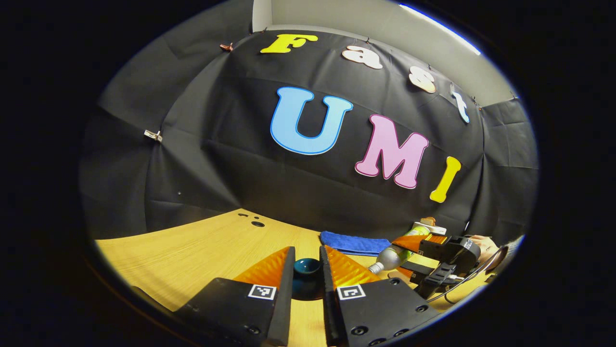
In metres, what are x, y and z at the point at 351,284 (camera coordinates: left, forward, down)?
(-0.026, 0.070, 0.073)

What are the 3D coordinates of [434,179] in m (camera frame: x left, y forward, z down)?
(-0.674, 0.610, 0.007)

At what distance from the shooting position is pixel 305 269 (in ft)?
0.364

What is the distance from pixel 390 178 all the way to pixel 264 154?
1.841 feet

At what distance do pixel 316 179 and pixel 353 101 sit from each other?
43.9 cm

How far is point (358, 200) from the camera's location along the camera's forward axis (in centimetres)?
63.3

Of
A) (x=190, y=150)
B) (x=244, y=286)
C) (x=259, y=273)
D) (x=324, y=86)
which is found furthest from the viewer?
(x=324, y=86)

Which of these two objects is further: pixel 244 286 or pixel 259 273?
pixel 259 273

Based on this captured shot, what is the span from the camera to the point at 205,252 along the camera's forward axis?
235mm

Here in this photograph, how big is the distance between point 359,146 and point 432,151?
44.9 cm

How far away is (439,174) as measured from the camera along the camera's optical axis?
60.8cm

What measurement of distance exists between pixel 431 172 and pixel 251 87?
1004 mm

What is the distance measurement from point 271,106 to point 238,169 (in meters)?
0.337

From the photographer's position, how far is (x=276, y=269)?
0.094 meters

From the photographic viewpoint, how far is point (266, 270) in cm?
9.0

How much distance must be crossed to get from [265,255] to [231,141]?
20.40 inches

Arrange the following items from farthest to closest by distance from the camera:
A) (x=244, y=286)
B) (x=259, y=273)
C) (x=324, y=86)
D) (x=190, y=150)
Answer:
(x=324, y=86) > (x=190, y=150) > (x=259, y=273) > (x=244, y=286)

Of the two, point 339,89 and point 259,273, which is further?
point 339,89

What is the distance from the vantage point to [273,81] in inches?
22.42

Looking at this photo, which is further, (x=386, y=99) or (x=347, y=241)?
(x=386, y=99)

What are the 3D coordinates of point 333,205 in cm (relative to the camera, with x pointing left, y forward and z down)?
(-11.3, 64.0, 13.2)

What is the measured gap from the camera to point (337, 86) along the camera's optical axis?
601 mm

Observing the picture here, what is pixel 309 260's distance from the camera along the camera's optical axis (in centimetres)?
12.1
